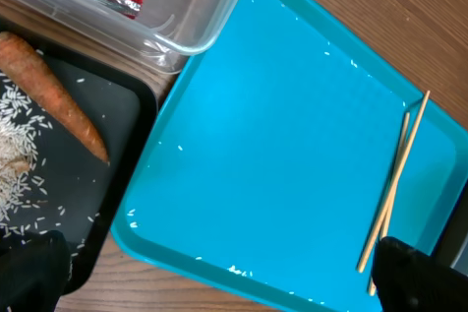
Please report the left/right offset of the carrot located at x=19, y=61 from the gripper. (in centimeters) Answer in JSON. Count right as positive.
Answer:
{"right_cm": -15.0}
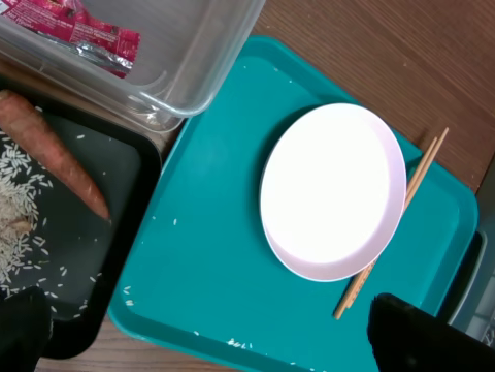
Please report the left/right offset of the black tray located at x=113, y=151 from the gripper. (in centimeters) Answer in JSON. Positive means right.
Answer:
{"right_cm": -8.2}
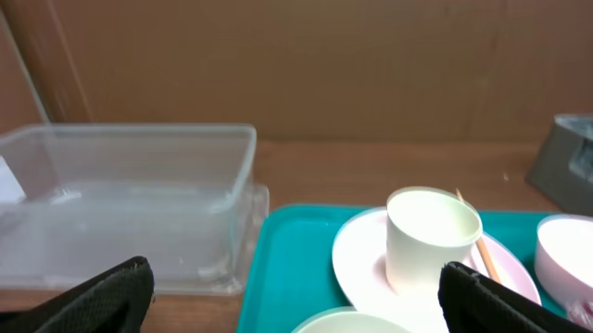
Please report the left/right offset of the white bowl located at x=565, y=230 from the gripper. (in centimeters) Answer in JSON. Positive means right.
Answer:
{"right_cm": 27.6}
